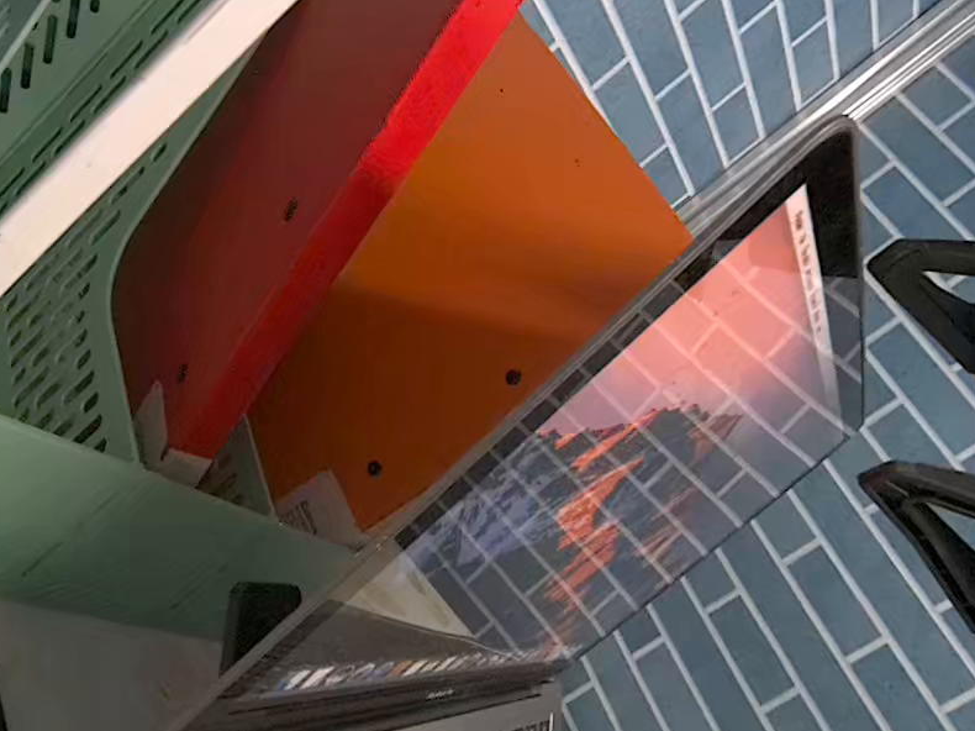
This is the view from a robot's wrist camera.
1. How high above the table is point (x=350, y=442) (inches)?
4.6
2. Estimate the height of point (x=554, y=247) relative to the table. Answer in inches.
10.1
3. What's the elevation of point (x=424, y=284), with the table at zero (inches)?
7.4
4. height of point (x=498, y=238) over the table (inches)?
9.3
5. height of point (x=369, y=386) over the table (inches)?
5.4
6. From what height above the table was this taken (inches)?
11.6
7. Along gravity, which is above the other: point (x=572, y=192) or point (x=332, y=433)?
point (x=572, y=192)
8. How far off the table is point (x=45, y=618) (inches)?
0.0
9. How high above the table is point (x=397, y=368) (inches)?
6.1
